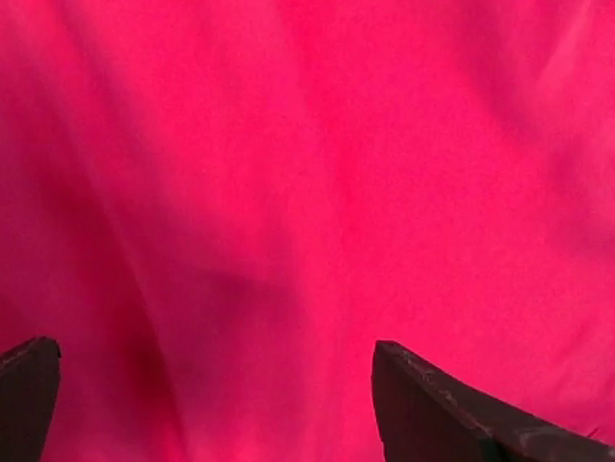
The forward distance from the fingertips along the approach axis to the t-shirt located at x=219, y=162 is 0.065 metres.
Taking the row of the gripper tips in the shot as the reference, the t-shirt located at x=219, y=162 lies above it.
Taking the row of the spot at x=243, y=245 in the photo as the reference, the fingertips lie below it.
